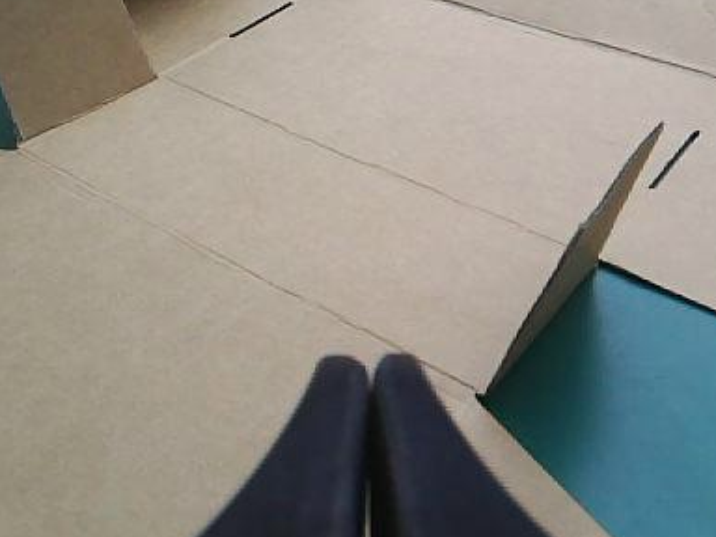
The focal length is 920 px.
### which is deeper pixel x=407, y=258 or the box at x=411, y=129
box at x=411, y=129

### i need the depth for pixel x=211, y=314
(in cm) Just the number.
38.1

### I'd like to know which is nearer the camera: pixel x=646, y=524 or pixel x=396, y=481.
pixel x=396, y=481

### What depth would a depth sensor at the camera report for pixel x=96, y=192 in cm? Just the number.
44.2

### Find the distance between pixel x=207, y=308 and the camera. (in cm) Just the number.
38.4

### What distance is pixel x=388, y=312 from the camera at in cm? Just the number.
38.2

